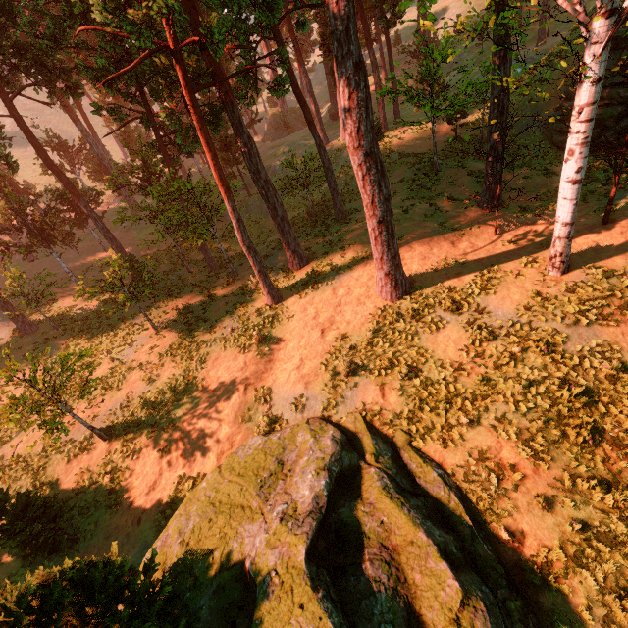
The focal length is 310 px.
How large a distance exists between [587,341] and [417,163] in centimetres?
2004

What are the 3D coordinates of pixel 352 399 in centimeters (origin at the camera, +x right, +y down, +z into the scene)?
(143, 316, 1155)

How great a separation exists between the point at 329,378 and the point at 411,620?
7.65m

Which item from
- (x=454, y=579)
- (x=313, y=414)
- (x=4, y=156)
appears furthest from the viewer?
(x=4, y=156)

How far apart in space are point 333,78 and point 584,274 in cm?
3711

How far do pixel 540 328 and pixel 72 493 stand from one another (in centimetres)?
1940

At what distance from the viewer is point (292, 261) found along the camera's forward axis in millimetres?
19375

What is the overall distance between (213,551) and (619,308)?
14321mm

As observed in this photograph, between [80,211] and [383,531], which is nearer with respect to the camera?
[383,531]

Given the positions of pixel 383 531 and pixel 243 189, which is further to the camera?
pixel 243 189

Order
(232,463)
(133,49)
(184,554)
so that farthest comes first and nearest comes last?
(133,49) → (232,463) → (184,554)

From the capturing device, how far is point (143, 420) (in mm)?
14586

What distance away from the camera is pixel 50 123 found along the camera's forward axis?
253ft

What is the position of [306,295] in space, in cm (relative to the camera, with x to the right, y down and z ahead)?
(-40, -100, 1722)

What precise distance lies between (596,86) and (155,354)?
2145 cm

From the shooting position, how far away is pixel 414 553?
618 centimetres

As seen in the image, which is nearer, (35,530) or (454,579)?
(454,579)

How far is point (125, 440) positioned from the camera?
1410cm

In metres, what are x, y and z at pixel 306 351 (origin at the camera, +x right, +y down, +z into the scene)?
(-0.33, 1.70, 14.09)

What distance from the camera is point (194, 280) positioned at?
86.3 feet

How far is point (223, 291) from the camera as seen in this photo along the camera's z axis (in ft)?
73.6

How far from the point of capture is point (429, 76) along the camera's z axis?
19.0 metres

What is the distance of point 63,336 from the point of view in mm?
23281
